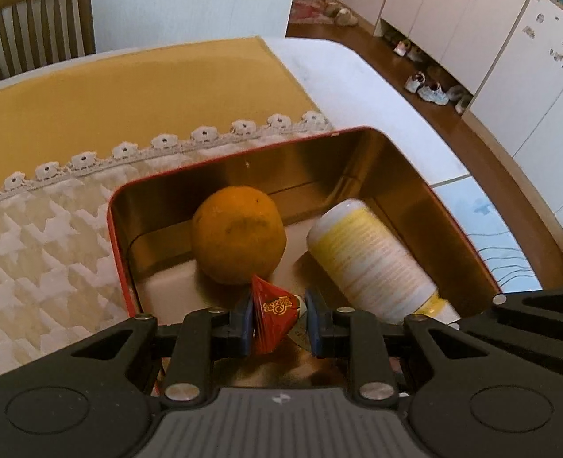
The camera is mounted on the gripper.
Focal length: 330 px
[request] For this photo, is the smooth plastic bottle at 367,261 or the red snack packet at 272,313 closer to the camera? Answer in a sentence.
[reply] Of the red snack packet at 272,313 and the smooth plastic bottle at 367,261, the one nearer the lens is the red snack packet.
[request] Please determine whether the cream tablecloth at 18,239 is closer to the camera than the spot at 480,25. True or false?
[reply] true
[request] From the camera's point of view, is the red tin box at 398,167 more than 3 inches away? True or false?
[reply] true
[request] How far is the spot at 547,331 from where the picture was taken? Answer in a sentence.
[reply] From the viewpoint of this photo, the spot at 547,331 is 0.10 metres away.
